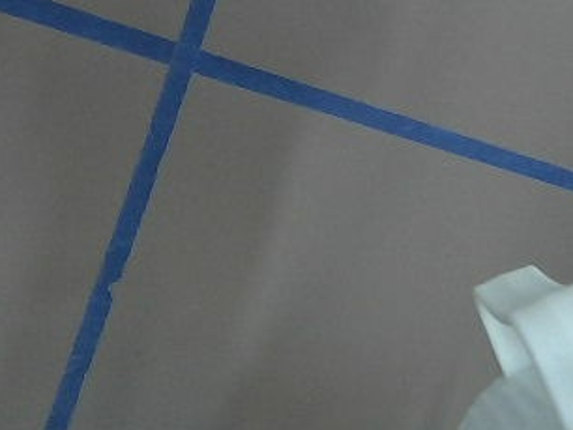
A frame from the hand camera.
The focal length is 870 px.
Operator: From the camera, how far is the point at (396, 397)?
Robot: 0.436 meters.
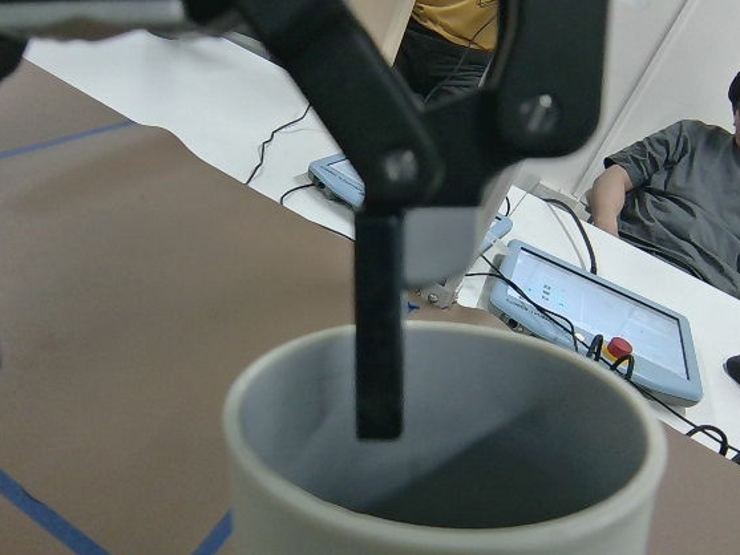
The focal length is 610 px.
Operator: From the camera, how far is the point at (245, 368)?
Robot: 0.468 meters.
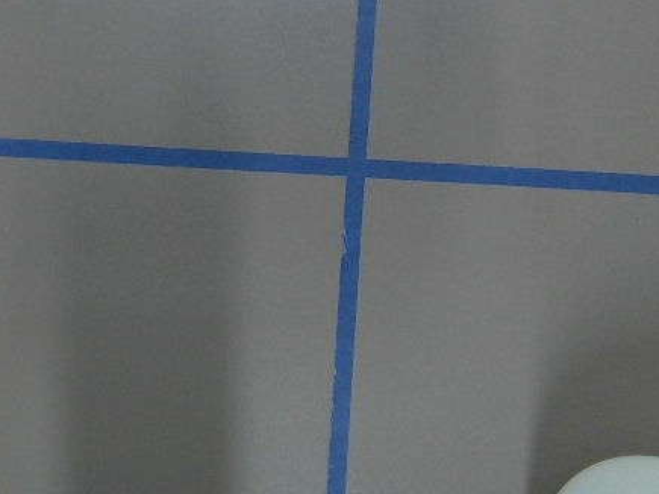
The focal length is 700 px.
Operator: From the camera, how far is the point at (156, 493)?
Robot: 0.373 meters.
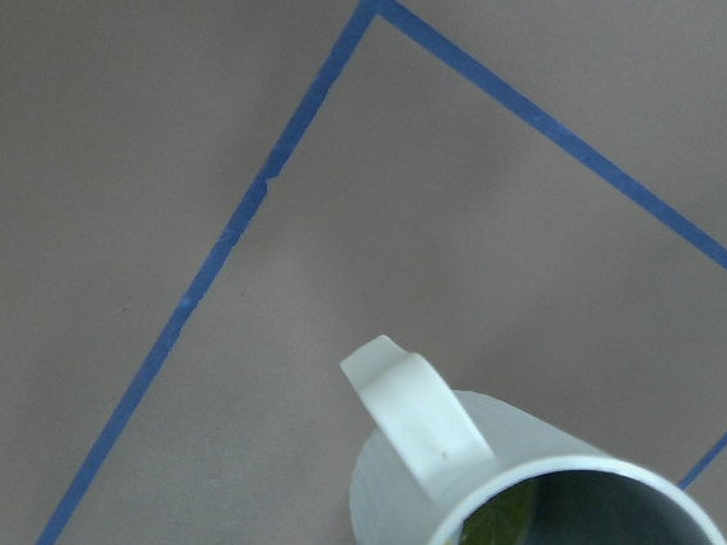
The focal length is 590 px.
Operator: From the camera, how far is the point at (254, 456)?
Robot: 0.366 meters.
